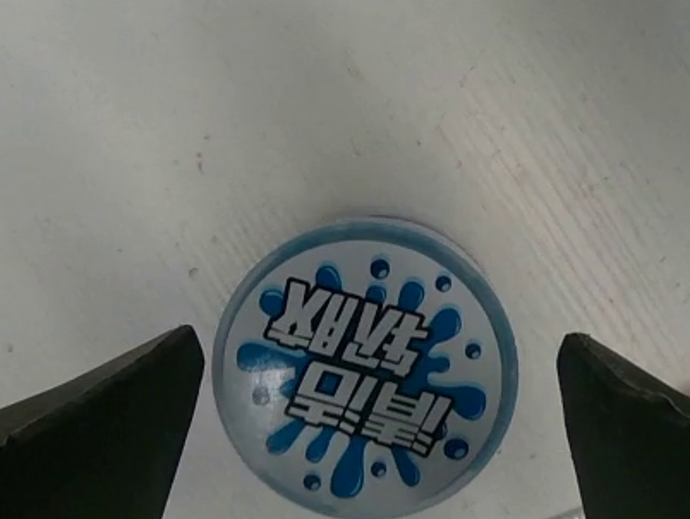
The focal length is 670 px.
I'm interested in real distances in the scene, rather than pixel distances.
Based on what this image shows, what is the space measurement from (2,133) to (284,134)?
0.086 meters

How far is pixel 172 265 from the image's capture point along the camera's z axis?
21.1 cm

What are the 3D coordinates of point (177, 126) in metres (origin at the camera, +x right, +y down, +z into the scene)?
(-0.049, -0.040, 0.206)

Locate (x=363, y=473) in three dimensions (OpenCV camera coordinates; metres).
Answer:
(0.004, 0.044, 0.138)

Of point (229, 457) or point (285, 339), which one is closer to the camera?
point (285, 339)

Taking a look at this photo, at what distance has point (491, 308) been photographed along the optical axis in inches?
5.22

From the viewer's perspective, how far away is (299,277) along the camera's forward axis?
0.136 m

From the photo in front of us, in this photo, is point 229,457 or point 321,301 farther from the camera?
point 229,457

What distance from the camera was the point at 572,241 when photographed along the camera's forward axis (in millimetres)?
195

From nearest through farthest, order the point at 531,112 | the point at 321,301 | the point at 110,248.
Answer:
the point at 321,301 < the point at 531,112 < the point at 110,248

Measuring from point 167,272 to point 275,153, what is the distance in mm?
50

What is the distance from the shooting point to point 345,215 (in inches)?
7.99

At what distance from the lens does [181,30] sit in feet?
0.665

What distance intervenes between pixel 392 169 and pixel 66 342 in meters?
0.116

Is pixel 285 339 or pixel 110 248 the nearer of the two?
pixel 285 339

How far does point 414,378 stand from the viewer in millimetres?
135

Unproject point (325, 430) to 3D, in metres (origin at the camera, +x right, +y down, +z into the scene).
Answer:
(-0.004, 0.035, 0.138)

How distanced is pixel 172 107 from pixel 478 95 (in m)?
0.090

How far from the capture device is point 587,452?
0.403 ft

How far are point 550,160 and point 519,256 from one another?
0.097 feet

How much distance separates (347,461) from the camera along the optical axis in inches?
5.45

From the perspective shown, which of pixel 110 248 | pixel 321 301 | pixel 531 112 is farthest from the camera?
pixel 110 248

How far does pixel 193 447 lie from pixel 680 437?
167mm
